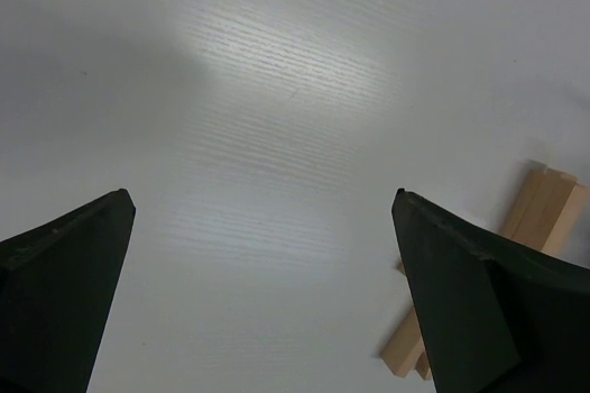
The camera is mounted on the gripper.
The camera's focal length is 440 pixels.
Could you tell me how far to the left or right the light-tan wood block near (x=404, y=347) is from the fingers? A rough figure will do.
It's 12 centimetres right.
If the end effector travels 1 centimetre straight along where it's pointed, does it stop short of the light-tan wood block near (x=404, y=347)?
Yes.
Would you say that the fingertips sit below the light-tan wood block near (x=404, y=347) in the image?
No.
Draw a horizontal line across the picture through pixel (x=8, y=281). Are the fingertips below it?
No.
